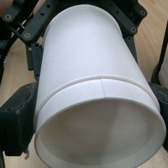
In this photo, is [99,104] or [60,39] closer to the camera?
[99,104]

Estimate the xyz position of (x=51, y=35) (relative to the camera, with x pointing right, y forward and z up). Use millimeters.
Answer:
(-22, 103, 33)

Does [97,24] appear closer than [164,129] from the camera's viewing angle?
No

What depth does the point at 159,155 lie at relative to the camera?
0.664 ft

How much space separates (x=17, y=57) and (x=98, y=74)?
0.341 metres

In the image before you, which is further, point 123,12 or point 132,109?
point 123,12

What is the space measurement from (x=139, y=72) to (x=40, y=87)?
0.050 meters

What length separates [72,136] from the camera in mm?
77

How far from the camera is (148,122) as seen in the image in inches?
2.84

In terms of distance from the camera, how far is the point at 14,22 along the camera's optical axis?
14.4cm

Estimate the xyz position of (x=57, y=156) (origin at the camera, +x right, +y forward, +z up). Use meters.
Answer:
(-0.014, 0.081, -0.039)

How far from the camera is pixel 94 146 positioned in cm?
8.0

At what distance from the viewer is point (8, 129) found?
0.066m

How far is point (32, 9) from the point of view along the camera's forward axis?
0.163 meters

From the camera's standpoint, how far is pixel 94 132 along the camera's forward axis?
0.076 m

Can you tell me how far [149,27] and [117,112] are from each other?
34.8 cm

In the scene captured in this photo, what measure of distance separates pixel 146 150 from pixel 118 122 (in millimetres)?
24
